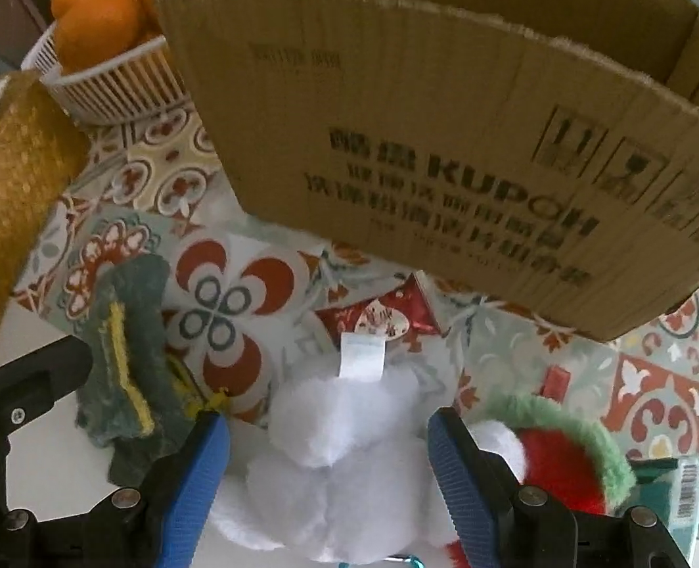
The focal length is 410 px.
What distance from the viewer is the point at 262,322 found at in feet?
0.711

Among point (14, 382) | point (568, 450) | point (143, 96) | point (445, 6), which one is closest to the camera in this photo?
point (14, 382)

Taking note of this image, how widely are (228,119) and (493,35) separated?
0.114 meters

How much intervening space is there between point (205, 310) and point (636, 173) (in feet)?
0.708

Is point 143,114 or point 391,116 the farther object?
point 143,114

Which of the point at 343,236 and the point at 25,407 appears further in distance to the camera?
the point at 343,236

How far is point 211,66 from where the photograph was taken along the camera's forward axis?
0.128 m

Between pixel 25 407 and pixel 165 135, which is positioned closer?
pixel 25 407

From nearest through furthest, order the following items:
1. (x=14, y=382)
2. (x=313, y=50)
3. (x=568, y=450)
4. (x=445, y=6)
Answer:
(x=14, y=382) → (x=313, y=50) → (x=568, y=450) → (x=445, y=6)

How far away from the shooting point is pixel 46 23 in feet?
3.842

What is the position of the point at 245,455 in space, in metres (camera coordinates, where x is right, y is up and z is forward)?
(-0.053, -0.087, 0.189)

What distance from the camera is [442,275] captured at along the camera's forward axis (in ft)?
0.693

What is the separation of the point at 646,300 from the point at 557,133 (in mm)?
96

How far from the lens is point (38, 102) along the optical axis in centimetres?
21.7

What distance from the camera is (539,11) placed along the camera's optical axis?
0.572 feet

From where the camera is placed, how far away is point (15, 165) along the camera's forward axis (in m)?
0.214

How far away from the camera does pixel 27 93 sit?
20.2 centimetres

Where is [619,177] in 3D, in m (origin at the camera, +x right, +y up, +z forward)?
(0.082, 0.034, 0.101)

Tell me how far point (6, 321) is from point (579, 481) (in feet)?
1.222

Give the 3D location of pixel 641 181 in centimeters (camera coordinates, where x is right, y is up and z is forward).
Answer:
(8.9, 3.3, 9.7)

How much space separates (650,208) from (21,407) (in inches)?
7.80

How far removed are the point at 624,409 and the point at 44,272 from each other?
15.75 inches

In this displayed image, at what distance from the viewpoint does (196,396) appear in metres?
0.199
